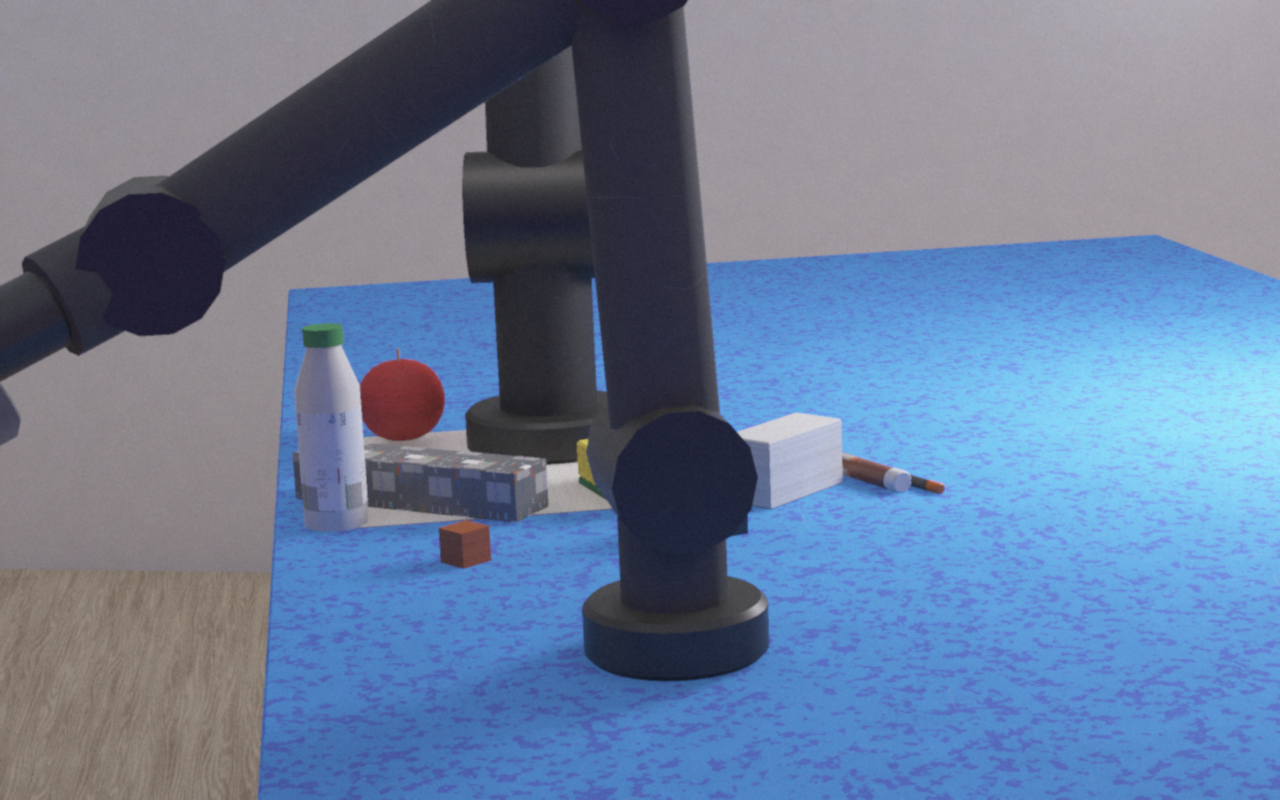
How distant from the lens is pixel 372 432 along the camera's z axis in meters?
1.975

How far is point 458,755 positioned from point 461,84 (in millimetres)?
378

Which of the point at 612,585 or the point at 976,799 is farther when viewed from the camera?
the point at 612,585

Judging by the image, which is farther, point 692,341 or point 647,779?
point 692,341

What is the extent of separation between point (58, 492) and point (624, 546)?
3.502 metres

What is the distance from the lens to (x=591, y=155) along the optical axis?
127.2cm

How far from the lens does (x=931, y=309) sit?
245.2 cm

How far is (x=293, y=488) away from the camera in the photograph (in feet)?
5.874

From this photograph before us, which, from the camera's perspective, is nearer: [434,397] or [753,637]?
[753,637]

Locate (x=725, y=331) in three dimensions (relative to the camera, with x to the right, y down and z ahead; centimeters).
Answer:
(9.1, -7.3, 237.5)

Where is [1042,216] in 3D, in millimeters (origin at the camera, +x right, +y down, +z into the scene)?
(746, -340, 4128)

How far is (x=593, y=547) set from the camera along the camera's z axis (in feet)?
5.213

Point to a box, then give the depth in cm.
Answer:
(451, 482), 167.7 cm

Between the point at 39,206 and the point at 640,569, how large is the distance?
11.235 ft

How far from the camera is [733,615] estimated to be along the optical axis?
4.301 feet

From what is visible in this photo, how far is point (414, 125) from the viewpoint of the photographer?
4.211ft

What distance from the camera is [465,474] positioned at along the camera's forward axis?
166.9 cm

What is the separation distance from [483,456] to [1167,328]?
89.3 centimetres
